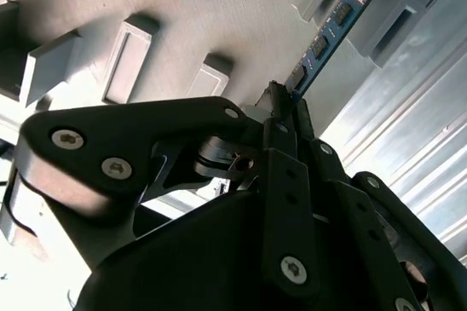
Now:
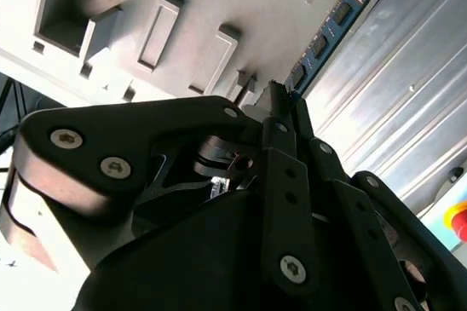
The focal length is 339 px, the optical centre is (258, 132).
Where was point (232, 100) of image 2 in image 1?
hidden
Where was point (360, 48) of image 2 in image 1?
[384, 81]
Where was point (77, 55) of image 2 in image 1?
[16, 99]
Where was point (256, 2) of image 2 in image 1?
[253, 25]
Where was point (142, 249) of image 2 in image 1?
on the gripper
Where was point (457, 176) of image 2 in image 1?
out of view
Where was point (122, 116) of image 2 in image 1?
on the gripper
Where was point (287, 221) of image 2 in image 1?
on the gripper
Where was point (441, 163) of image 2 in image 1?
out of view
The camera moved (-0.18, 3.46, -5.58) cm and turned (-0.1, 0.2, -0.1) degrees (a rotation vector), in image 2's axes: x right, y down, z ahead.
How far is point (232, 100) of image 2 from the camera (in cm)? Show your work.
In image 1: hidden, so can't triangulate
Depth by eye ≈ 26.3 cm
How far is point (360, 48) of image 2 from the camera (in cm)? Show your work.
In image 1: (384, 81)
Lens distortion: small
With the camera's turn undone = (384, 81) rotated by (0.1, -0.2, 0.1) degrees = (383, 81)
Parallax in y = 81 - 48 = 33 px
Pixels from centre = 81 - 132 = -51 px
Depth = (focal length * move down - pixels from centre * move ahead) / parallax = (339 * 3.46 - (-51) * (-5.58)) / 33 = (1172.94 - 284.58) / 33 = 888.36 / 33 = 26.9 cm
